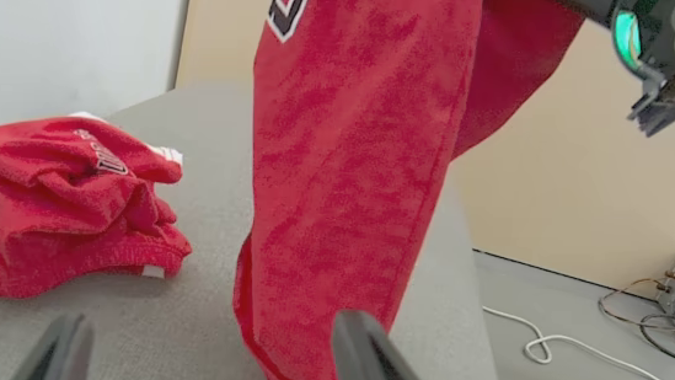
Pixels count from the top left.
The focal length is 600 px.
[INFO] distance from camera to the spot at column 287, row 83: 11.5 inches
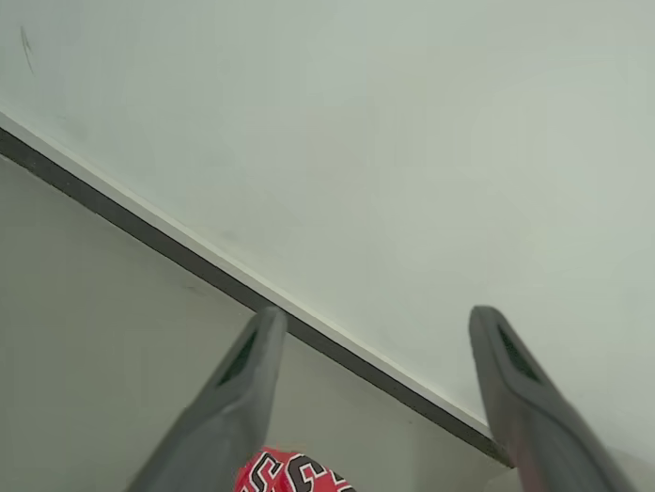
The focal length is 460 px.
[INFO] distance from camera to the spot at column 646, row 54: 20.2 inches
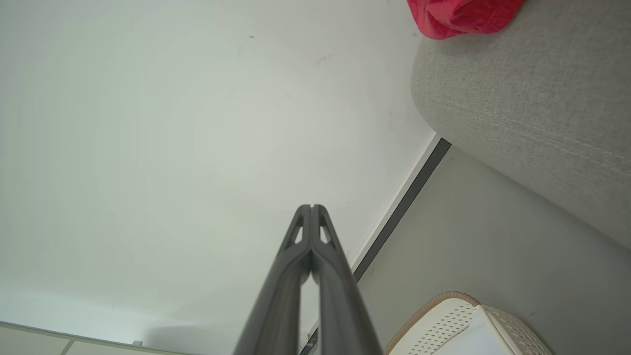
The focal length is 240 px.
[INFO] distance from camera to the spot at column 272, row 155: 25.7 inches
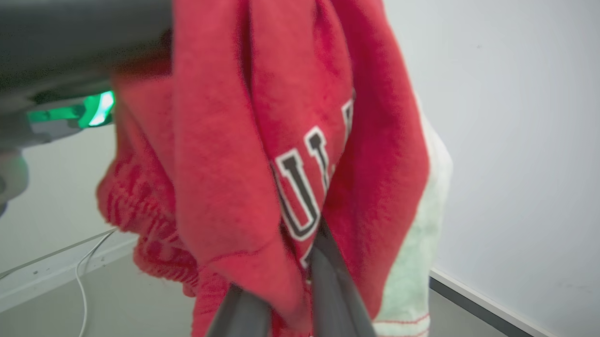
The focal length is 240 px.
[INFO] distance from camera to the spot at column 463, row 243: 22.6 inches
